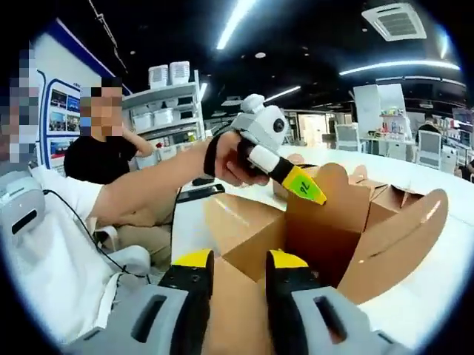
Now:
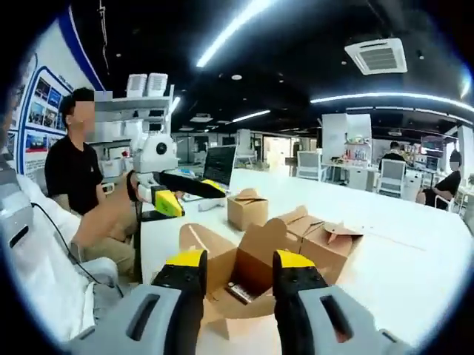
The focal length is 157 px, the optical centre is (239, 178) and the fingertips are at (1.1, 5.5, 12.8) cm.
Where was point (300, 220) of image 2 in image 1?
[362, 182]
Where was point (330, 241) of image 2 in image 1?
[404, 203]
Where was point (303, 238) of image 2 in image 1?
[371, 202]
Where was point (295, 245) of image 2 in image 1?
[364, 209]
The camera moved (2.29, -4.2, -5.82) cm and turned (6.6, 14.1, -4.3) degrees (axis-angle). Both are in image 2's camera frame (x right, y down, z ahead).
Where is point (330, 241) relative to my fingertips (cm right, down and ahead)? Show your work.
Match in image 1: (404, 203)
Lens distortion: too large to triangulate
Estimated depth ≈ 21.8 cm
Right of the camera ≈ 15.5 cm
Down from the camera ≈ 10.8 cm
Offset = (right, down, depth) - fingertips = (15.5, 10.8, 21.8) - (1.1, 5.5, 12.8) = (14.4, 5.3, 9.0) cm
Between the fingers? no
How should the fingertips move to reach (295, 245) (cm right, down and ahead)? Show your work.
Match in image 1: (364, 209)
Lens distortion: too large to triangulate
Estimated depth ≈ 26.4 cm
Right of the camera ≈ 10.7 cm
Down from the camera ≈ 12.7 cm
Offset = (right, down, depth) - fingertips = (10.7, 12.7, 26.4) - (1.1, 5.5, 12.8) = (9.6, 7.2, 13.6) cm
Between the fingers? no
